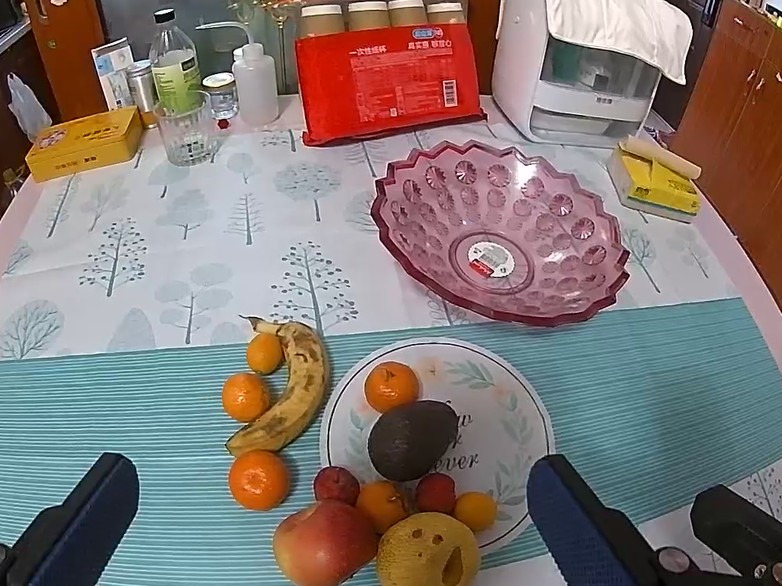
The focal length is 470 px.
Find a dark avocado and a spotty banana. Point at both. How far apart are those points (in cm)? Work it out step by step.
Dark avocado: at (412, 436), depth ~ 32.6 cm
Spotty banana: at (290, 416), depth ~ 36.2 cm
Difference in the image plane ~ 9.1 cm
Depth difference = 36.2 - 32.6 = 3.6 cm
Straight-line distance = sqrt(difference in the image plane**2 + depth difference**2) = sqrt(9.1**2 + 3.6**2) = 9.8 cm
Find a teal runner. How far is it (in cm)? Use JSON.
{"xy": [664, 402], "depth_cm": 38.3}
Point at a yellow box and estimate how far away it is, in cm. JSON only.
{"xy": [109, 136], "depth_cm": 60.2}
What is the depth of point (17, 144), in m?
1.499
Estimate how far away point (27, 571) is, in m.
0.063
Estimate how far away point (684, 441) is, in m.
0.356
